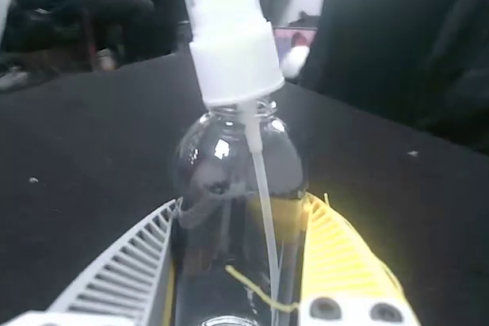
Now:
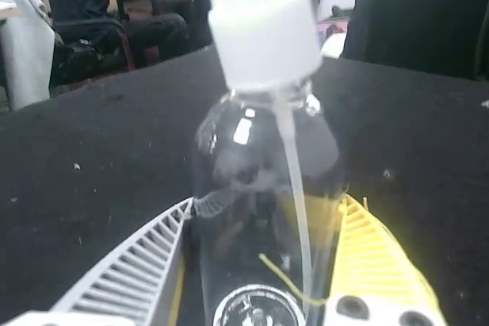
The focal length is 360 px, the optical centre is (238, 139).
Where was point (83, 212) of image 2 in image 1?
[39, 230]
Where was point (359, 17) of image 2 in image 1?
[321, 37]
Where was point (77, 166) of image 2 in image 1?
[34, 179]
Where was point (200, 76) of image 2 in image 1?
[163, 85]
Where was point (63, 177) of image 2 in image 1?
[20, 190]
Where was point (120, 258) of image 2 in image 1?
on the gripper
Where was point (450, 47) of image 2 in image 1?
[398, 77]
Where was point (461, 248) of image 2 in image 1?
hidden
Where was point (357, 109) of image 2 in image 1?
[307, 137]
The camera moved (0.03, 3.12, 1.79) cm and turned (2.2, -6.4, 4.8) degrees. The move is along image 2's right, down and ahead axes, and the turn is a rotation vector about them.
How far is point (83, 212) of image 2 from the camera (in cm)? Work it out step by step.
In image 1: (39, 230)
Lens distortion: small
Without the rotation = (39, 230) rotated by (-2.2, 6.4, -4.8) degrees = (95, 254)
Shift in y = 254 - 212 = 42 px
Pixels from centre = 254 - 139 = 115 px
Depth = (focal length · move down - pixels from centre · move ahead) / shift = (360 · 3.12 - 115 · 1.79) / 42 = (1123.2 - 205.85) / 42 = 917.35 / 42 = 21.8 cm
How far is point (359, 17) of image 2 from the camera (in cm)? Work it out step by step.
In image 1: (321, 37)
Lens distortion: small
Without the rotation = (321, 37) rotated by (-2.2, 6.4, -4.8) degrees = (355, 40)
Shift in y = 40 - 17 = 23 px
Pixels from centre = 40 - 139 = -99 px
Depth = (focal length · move down - pixels from centre · move ahead) / shift = (360 · 3.12 - (-99) · 1.79) / 23 = (1123.2 - (-177.21)) / 23 = 1300.41 / 23 = 56.5 cm
